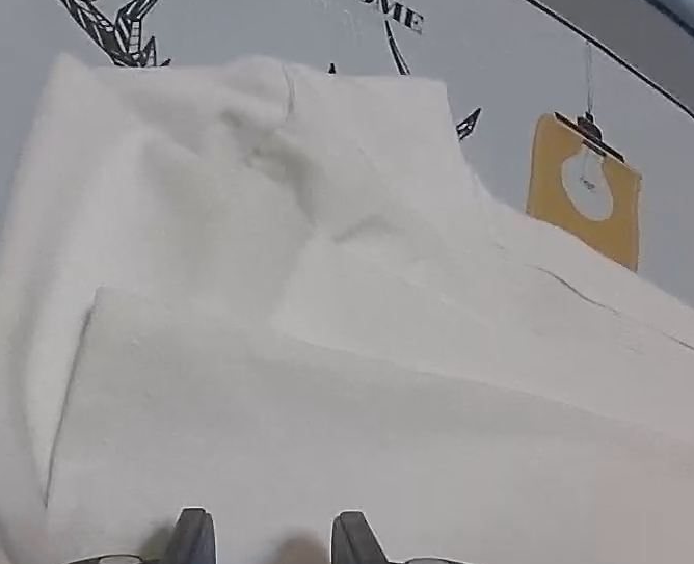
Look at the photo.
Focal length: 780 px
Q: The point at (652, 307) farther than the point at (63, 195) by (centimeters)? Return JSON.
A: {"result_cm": 9.2}
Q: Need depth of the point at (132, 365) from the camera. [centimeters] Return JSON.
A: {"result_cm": 19.8}
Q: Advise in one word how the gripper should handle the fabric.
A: Gently
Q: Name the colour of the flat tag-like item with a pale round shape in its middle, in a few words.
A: Yellowish tan
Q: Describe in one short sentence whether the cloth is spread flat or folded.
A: The cloth is folded and a bit rumpled.
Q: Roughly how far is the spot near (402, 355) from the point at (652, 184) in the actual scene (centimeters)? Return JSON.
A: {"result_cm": 18.2}
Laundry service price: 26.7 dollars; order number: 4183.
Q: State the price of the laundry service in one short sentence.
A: The laundry service costs 26.7 dollars.
